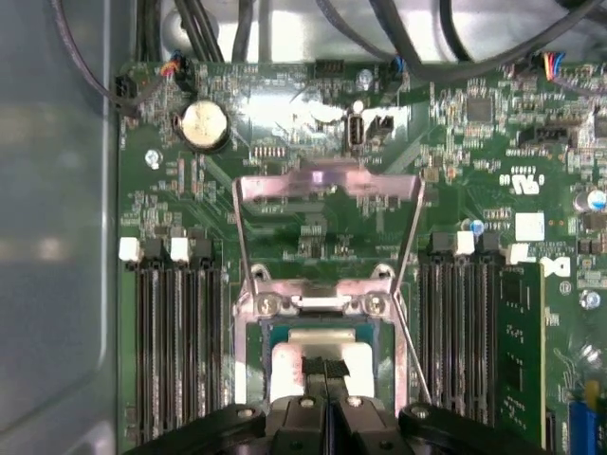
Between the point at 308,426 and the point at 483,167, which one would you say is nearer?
the point at 308,426

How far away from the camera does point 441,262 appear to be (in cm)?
16.5

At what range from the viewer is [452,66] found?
16.9 centimetres

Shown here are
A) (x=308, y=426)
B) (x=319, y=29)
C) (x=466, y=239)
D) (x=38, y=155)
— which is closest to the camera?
(x=308, y=426)

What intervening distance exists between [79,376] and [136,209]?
0.236 feet

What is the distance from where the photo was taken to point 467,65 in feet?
0.542

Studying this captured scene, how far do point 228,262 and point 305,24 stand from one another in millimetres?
123

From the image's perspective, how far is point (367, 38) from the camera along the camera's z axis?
7.23 inches

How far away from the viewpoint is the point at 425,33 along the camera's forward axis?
18.4 cm

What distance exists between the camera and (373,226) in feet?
0.555

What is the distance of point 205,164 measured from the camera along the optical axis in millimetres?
169

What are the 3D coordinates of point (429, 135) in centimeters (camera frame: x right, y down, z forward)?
(5.7, -4.4, 17.0)

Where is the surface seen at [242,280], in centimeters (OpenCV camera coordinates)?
(-2.7, 2.1, 16.8)

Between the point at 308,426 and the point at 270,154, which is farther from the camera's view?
the point at 270,154

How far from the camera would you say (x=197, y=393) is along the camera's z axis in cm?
16.6

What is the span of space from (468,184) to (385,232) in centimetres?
4.4

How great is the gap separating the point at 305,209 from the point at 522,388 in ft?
0.371

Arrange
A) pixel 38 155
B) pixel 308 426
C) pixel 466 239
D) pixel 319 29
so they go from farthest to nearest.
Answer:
pixel 319 29 > pixel 466 239 > pixel 38 155 > pixel 308 426

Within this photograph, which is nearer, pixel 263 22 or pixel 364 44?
pixel 364 44

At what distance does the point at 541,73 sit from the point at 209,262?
172 millimetres

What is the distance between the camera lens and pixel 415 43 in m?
0.184

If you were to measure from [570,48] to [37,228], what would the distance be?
9.63 inches

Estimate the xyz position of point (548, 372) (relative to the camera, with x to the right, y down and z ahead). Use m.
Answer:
(0.111, 0.064, 0.168)
